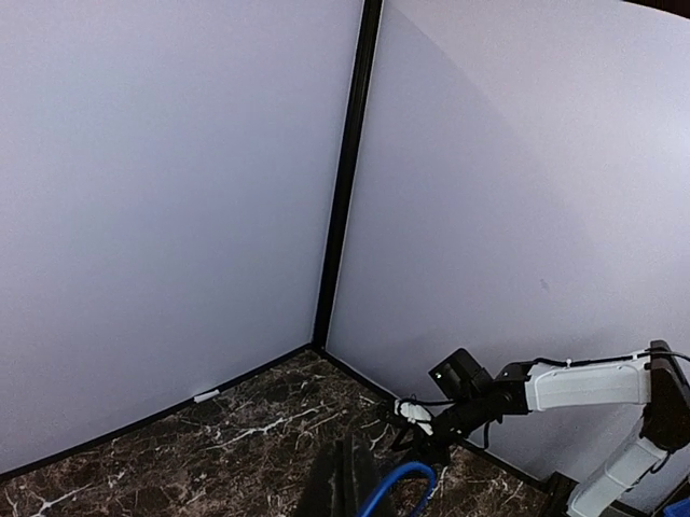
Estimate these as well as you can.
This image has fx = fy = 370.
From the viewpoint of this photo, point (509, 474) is 643 mm away.
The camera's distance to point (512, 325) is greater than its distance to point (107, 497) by 213 mm.
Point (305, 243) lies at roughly 880 mm from the camera.
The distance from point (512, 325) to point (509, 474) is 331 mm.
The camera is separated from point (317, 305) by 1011 mm.
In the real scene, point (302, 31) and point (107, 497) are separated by 935 mm, point to point.
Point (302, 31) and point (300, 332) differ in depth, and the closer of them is point (302, 31).
